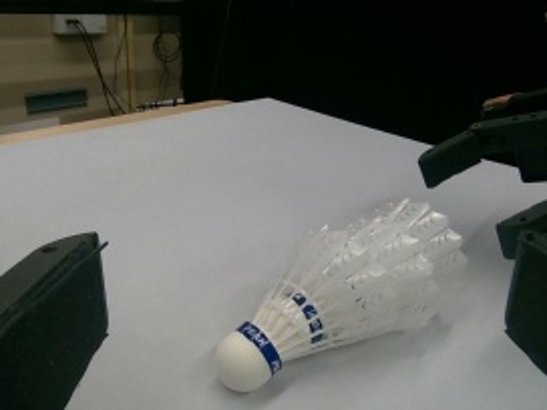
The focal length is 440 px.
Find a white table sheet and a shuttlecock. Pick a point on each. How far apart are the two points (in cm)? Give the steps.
White table sheet: pixel (202, 187), depth ≈ 37.7 cm
Shuttlecock: pixel (371, 276), depth ≈ 19.8 cm
Difference across the image ≈ 11.3 cm
Depth difference = 37.7 - 19.8 = 17.9 cm
Total distance = √(difference across the image² + depth difference²) = √(11.3² + 17.9²) = 21.2 cm
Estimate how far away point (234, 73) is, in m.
1.51
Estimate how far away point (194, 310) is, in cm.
23.8
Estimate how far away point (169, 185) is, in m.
0.38
